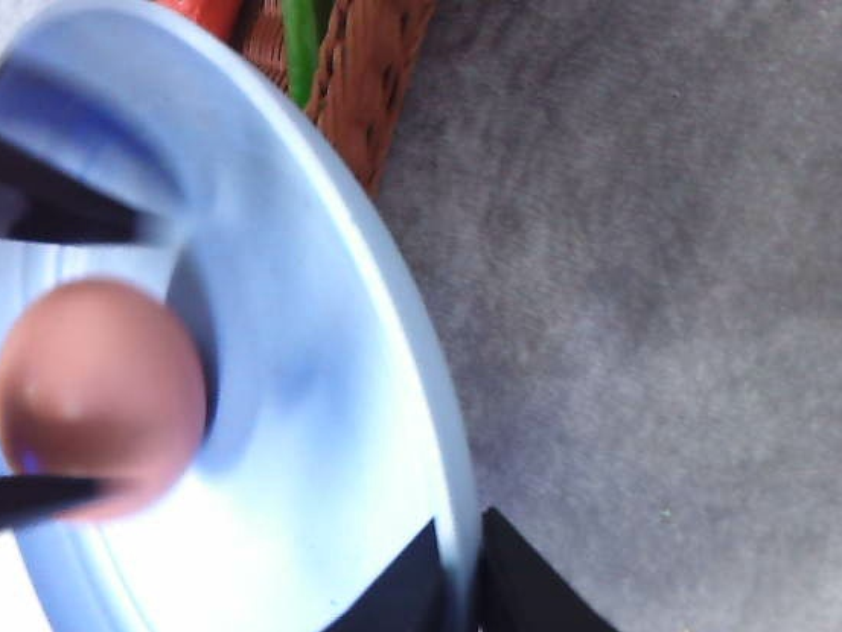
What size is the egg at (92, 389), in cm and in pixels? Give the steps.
True size ~ 5.0 cm
Edge pixels: (18, 320), (180, 472)
Apparent size = sqrt((180 - 18)**2 + (472 - 320)**2) = 222 px
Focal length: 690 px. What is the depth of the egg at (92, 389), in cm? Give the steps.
Distance from the camera = focal length * true size / apparent size = 690 * 5.0 / 222 = 15.5 cm
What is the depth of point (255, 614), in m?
0.173
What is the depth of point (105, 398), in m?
0.154
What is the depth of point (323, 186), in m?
0.094
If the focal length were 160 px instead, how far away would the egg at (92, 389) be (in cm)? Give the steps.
Distance from the camera = focal length * true size / apparent size = 160 * 5.0 / 222 = 3.6 cm
